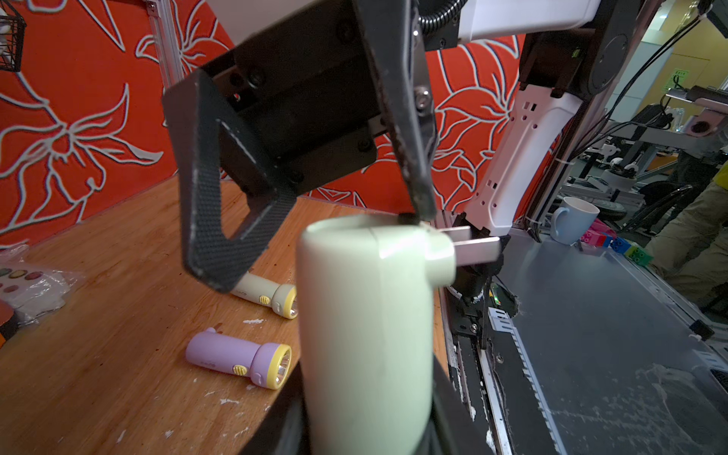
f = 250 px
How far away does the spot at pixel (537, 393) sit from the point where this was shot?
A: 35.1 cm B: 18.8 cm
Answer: A: 35.1 cm
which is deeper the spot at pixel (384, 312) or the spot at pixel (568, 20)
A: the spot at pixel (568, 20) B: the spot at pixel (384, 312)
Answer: A: the spot at pixel (568, 20)
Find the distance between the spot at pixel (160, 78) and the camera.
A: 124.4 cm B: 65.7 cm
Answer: B: 65.7 cm
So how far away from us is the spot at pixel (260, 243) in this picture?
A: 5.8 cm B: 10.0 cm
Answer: B: 10.0 cm
